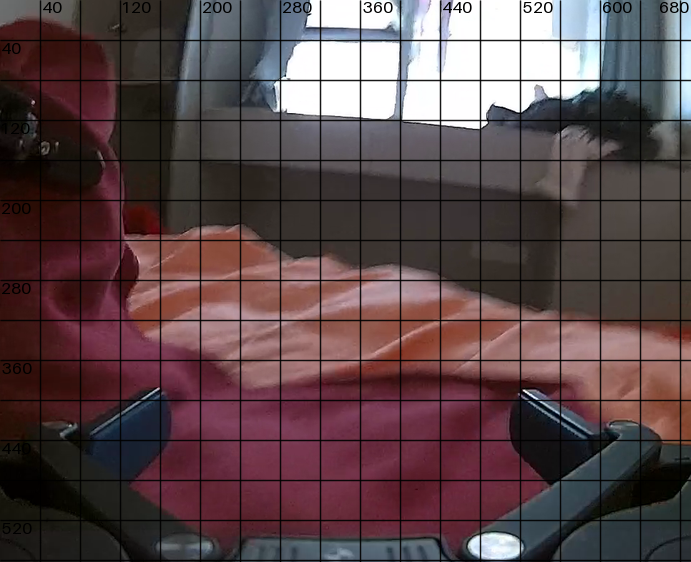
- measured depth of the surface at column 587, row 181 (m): 1.6
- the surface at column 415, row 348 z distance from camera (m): 0.5
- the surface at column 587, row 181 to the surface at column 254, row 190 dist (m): 1.5
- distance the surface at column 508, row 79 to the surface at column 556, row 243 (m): 1.2
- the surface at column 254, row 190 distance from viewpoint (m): 2.4
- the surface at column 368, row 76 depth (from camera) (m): 2.5
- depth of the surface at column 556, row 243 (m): 1.7
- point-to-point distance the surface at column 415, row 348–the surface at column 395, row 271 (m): 0.3
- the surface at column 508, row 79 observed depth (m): 2.5
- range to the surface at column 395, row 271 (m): 0.8
